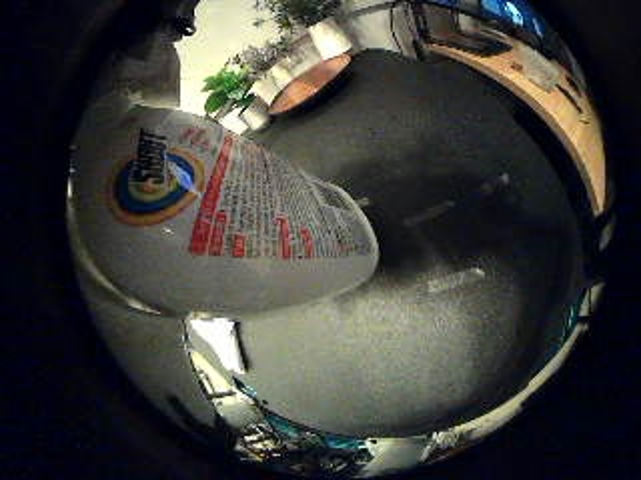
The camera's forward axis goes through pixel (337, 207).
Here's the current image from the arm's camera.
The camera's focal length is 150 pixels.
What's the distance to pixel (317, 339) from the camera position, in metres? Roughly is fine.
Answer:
0.12
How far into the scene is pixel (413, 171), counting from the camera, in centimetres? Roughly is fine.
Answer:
15
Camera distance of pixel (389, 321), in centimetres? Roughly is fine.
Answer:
11
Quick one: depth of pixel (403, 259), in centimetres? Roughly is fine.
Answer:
12
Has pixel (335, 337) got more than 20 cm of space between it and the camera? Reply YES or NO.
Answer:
NO
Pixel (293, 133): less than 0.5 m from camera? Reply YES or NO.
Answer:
YES
